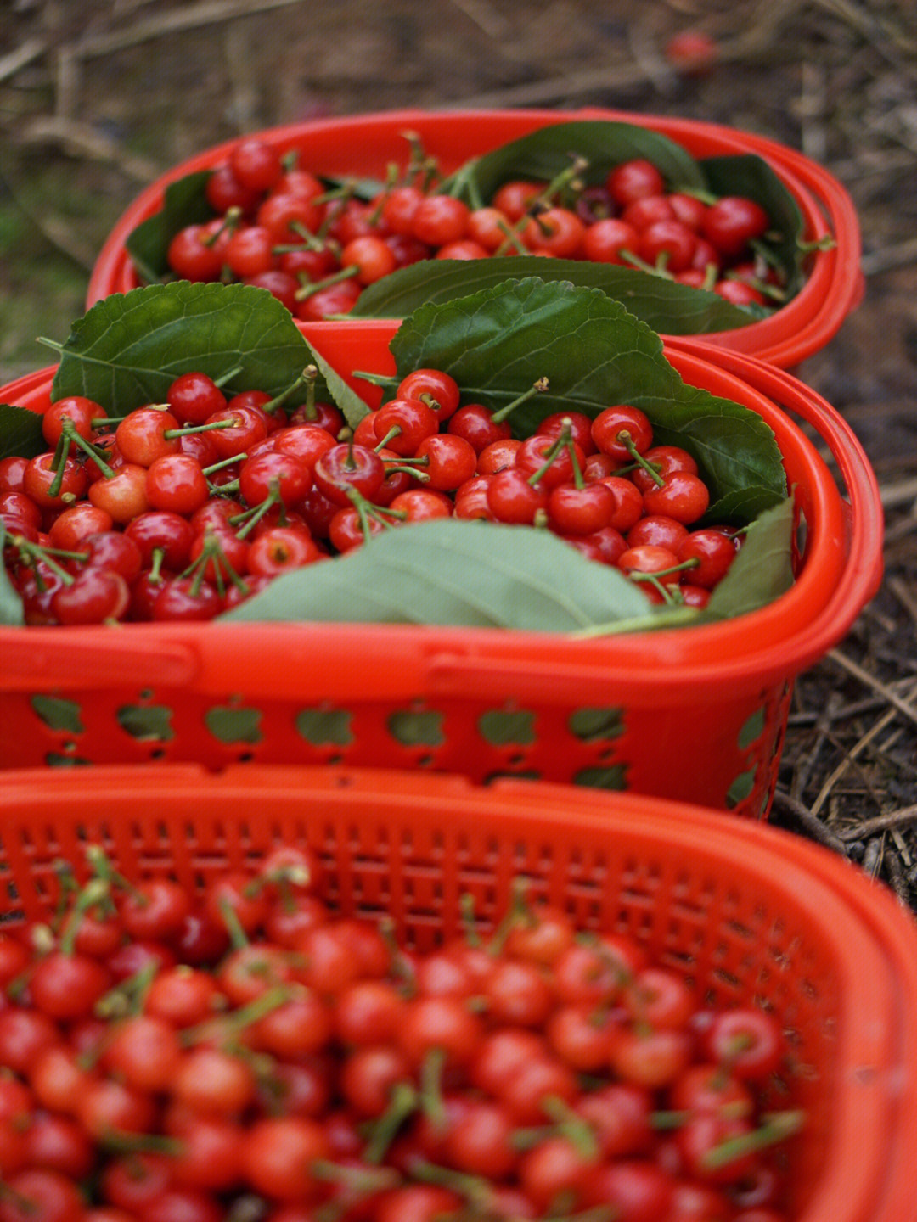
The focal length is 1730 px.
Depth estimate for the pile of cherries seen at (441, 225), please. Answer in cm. 64.1 centimeters.
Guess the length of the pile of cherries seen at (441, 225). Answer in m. 0.223 meters.
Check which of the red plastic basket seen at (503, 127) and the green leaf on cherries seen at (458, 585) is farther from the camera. The red plastic basket.
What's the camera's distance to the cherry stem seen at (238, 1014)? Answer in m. 0.399 meters.
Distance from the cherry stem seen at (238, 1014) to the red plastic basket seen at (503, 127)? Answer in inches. 16.5 inches.
